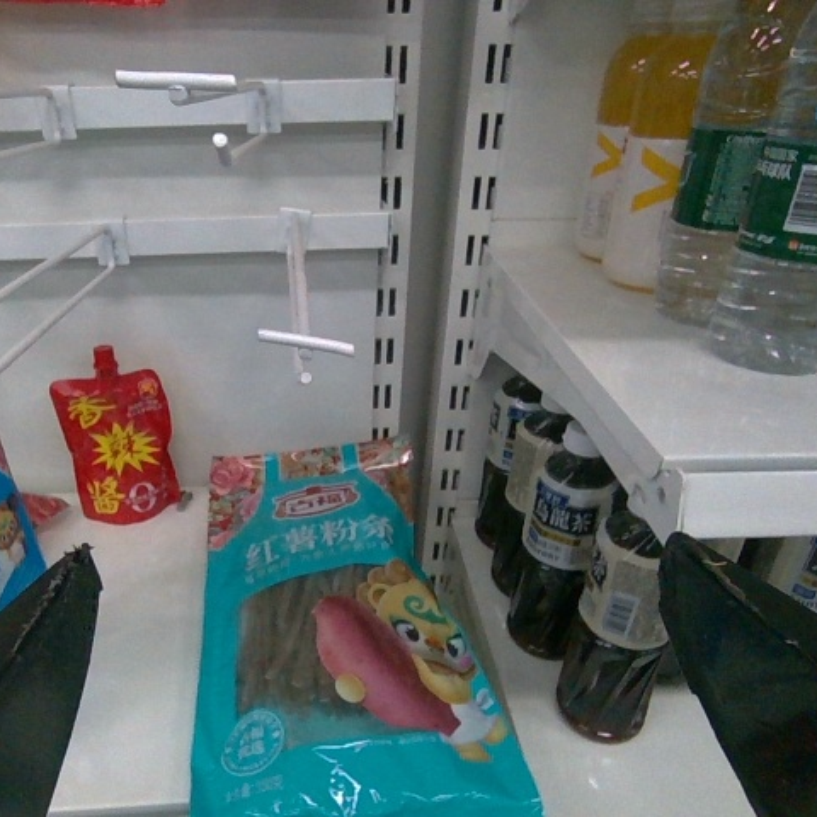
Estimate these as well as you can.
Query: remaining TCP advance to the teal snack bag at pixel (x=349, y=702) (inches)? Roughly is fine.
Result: Something like 8 inches.
